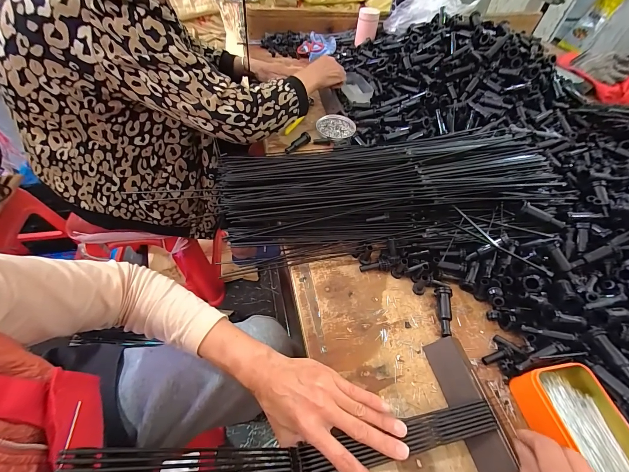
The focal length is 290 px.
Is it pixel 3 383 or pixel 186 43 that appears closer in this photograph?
pixel 3 383

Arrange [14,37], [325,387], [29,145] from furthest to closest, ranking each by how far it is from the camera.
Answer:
[29,145]
[14,37]
[325,387]

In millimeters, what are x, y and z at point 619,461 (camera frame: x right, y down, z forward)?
(315, 233, 295)

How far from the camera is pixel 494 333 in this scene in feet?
1.30

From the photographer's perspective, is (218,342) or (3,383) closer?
(3,383)

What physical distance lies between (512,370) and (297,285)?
295 mm

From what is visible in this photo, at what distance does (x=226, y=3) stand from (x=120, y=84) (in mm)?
1385

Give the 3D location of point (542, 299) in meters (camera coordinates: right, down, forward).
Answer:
(0.309, 0.086, 0.386)

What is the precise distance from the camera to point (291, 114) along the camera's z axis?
590mm

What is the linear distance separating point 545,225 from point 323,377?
0.41 meters

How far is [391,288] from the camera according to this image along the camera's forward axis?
432 mm

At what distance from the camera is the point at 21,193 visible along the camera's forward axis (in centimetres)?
90.9

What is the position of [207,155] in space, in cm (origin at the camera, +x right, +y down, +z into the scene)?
(-25.1, -19.0, 67.1)

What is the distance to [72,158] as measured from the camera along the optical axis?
1.967ft

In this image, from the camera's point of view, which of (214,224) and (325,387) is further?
(214,224)

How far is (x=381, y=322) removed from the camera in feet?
1.31

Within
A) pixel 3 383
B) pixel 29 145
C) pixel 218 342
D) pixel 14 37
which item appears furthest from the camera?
pixel 29 145

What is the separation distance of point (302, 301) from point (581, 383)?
35.3 centimetres

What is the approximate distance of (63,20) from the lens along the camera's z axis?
16.85 inches

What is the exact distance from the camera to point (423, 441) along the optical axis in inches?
11.95

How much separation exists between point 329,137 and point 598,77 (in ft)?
2.85

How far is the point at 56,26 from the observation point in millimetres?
435

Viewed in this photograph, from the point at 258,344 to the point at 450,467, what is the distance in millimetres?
248
